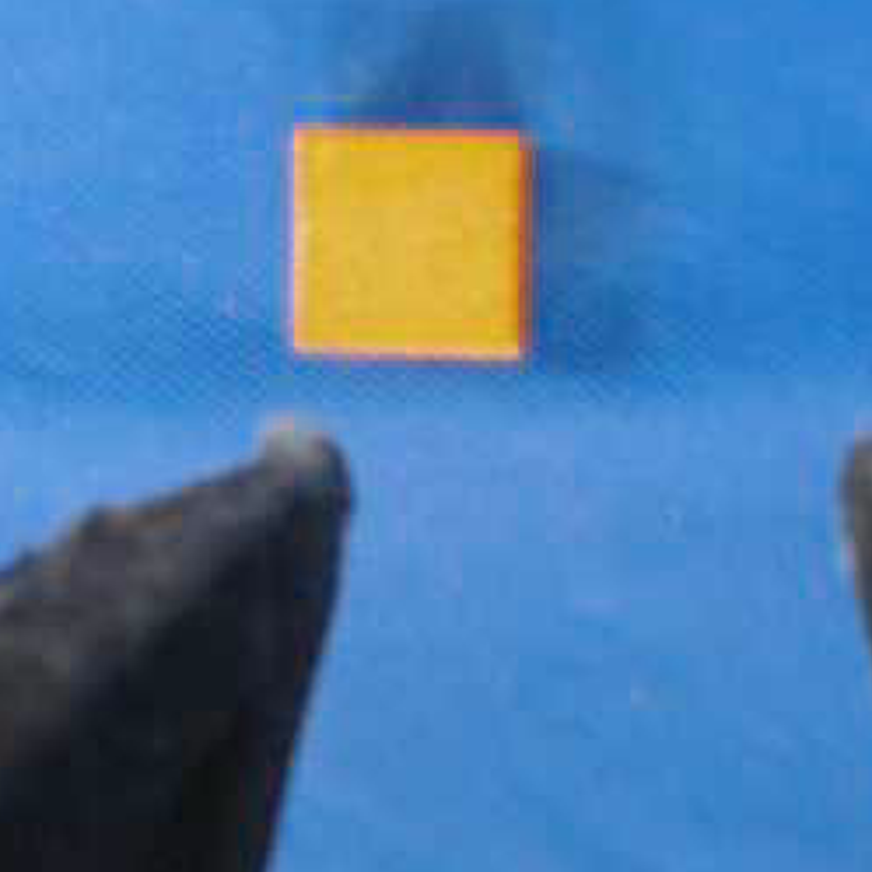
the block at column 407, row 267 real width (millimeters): 26
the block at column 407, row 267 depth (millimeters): 255
